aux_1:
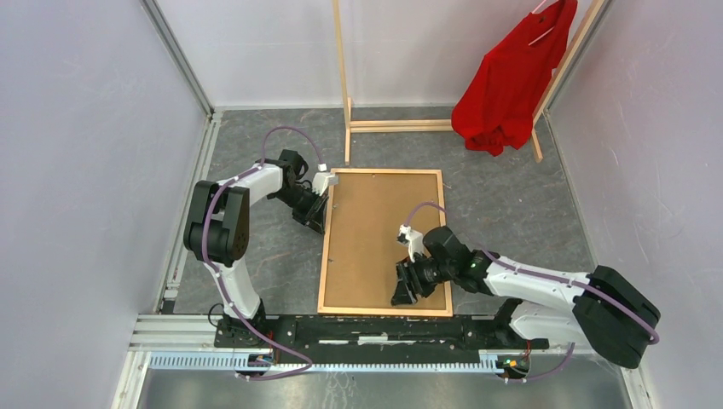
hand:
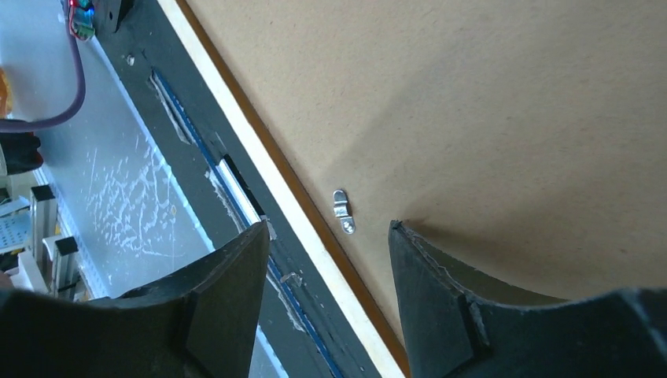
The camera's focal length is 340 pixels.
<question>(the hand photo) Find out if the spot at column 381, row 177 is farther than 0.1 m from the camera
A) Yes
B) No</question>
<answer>A</answer>
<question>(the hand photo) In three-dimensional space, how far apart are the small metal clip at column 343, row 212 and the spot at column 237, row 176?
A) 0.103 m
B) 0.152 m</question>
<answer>A</answer>
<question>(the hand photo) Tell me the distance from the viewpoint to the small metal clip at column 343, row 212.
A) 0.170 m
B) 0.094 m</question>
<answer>A</answer>
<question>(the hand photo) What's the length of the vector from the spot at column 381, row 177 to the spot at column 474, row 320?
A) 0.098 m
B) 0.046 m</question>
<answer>A</answer>
